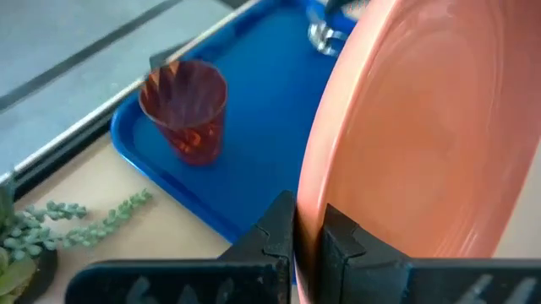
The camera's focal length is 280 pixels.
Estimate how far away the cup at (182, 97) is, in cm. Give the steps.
Real span ≈ 11.5 cm
Endpoints: (177, 155), (186, 60)
Span in the image = √((186 - 177)² + (155 - 60)²) = 95 px
Distance = focal length × real span / span in the image = 280 × 11.5 / 95 = 33.9 cm
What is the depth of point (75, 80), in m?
1.543
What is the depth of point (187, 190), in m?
0.358
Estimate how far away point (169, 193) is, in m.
0.340
